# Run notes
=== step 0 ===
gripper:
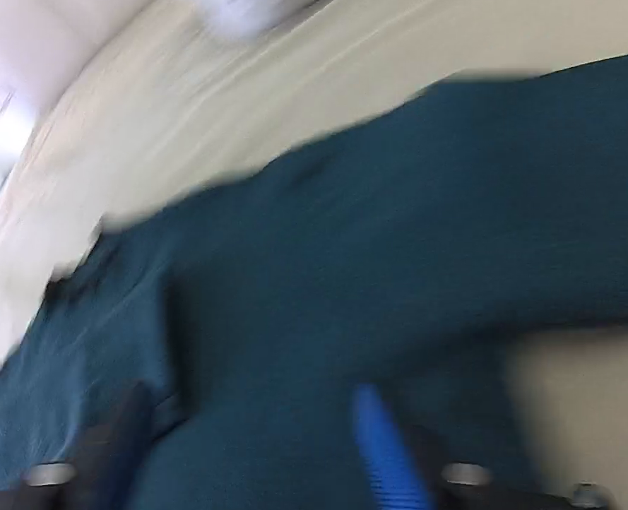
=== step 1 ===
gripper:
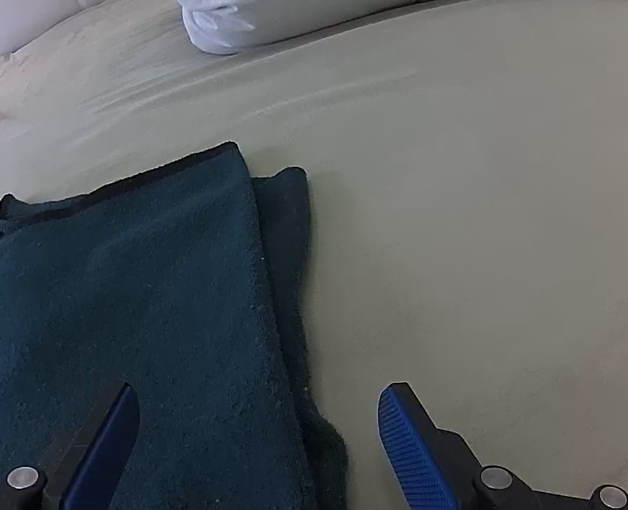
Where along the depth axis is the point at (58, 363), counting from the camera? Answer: 19.5 cm from the camera.
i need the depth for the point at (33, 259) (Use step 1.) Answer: I'd estimate 26.0 cm.
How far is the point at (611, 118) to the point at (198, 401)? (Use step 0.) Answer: It comes to 25.4 cm.
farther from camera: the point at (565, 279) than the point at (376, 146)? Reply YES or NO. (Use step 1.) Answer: NO.
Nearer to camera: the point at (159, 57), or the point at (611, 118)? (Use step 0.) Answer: The point at (611, 118), it seems.
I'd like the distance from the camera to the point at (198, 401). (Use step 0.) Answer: The depth is 20.3 cm.
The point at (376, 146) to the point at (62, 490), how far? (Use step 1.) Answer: It's about 26.4 cm.
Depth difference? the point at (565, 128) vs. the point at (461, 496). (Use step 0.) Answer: It's 11.8 cm deeper.
